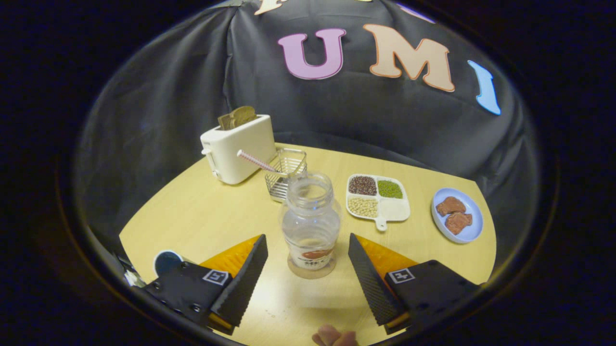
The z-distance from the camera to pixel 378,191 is 35.0 centimetres.
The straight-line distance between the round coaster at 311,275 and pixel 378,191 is 25.7 centimetres.
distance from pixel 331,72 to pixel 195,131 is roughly 76.9 centimetres
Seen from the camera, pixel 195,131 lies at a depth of 66.6 centimetres.
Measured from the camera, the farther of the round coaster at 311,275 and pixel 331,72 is pixel 331,72.
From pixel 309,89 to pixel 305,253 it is 68.2 centimetres.
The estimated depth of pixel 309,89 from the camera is 57.6 centimetres.
